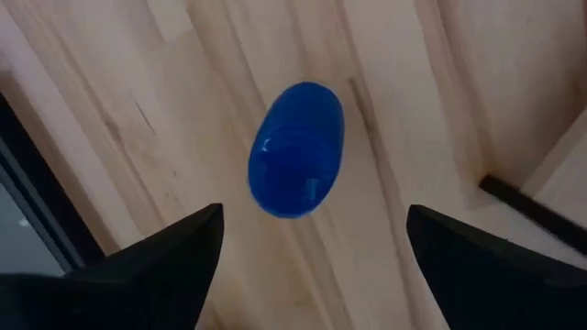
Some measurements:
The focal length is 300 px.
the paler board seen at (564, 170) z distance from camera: 16.6 cm.
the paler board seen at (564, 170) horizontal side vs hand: Right.
